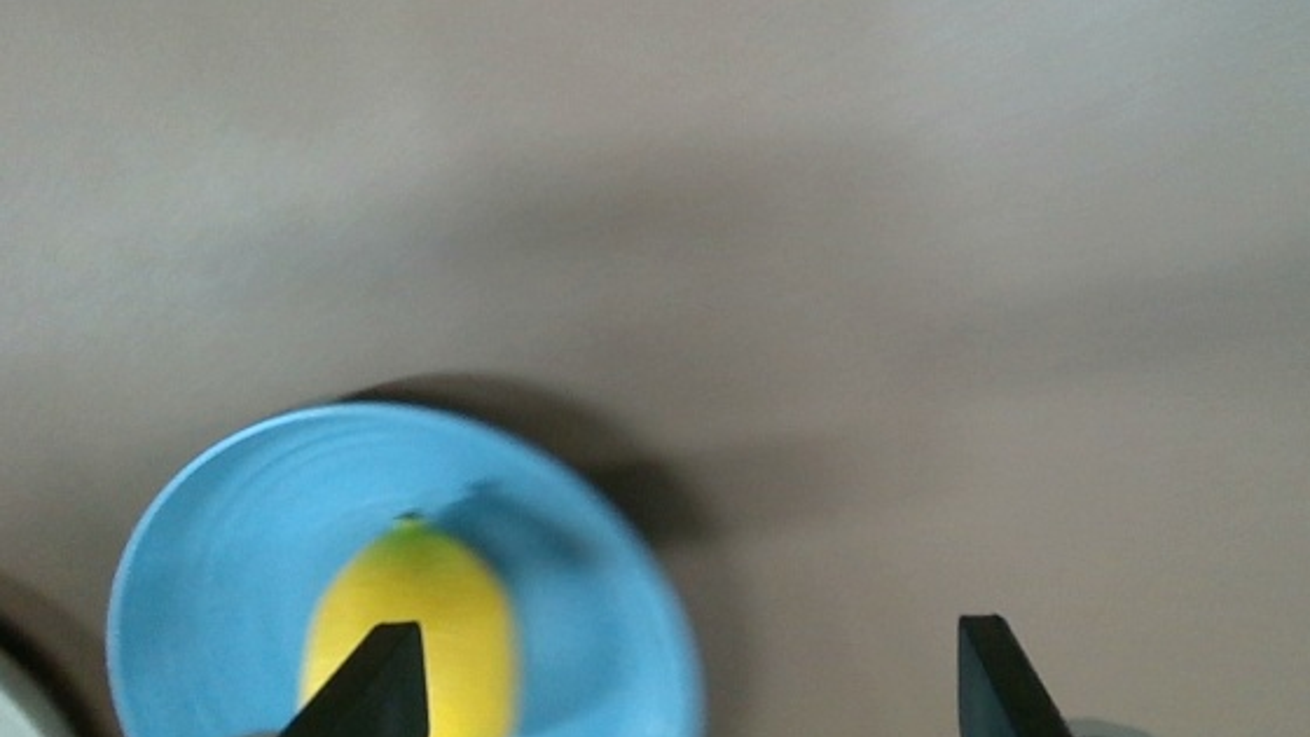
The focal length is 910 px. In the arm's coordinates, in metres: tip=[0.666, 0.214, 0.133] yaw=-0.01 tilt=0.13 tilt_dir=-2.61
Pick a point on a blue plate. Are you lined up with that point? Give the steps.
Blue plate: at (232, 518)
Where the gripper would land: (765, 404)
Error right in the image ≈ -0.186 m
Error up in the image ≈ -0.042 m
Image right, in the arm's axes = (cos(yaw), sin(yaw)) = (cos(-0.01), sin(-0.01)) = (1.000, -0.010)
Image up, in the arm's axes = (-sin(yaw), cos(yaw)) = (0.010, 1.000)
Move = error right · image right + error up · image up = -0.186 · (1.000, -0.010) + (-0.042) · (0.010, 1.000) = (-0.186, -0.040) m
New position = tip + move = (0.666, 0.214) + (-0.186, -0.040) = (0.480, 0.174) m
Length of the move = √((-0.186)² + (-0.040)²) = 0.190 m
Lined up (within 0.02 m)? 0.190 ≥ 0.02, so no
